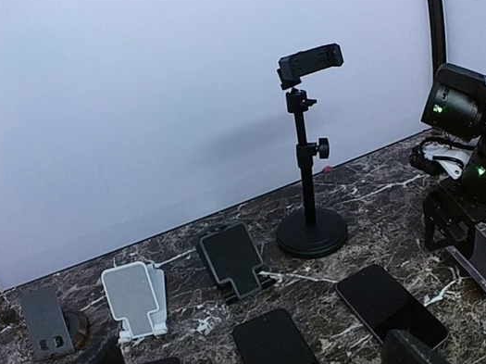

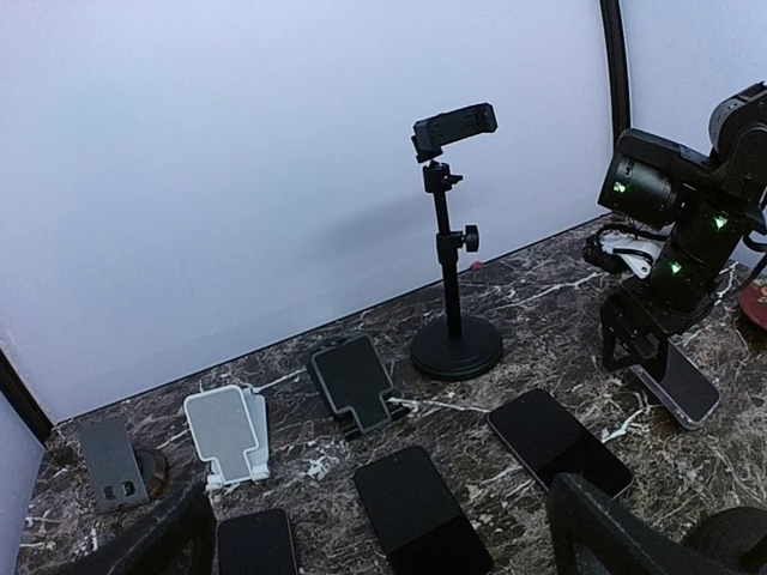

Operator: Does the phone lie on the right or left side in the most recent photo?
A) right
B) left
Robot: A)
